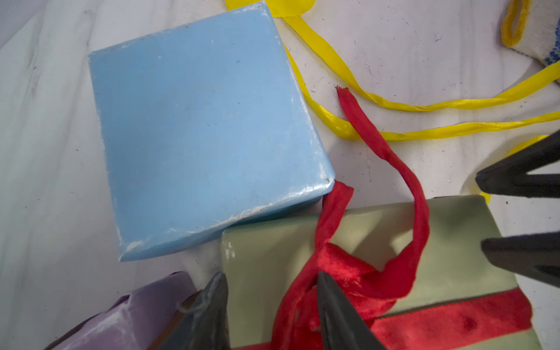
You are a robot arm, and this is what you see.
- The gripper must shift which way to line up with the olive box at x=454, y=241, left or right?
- right
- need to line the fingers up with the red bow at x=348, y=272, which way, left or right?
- right
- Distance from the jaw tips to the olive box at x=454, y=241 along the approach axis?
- 2.5 cm
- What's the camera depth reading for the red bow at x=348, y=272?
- 9.9 cm
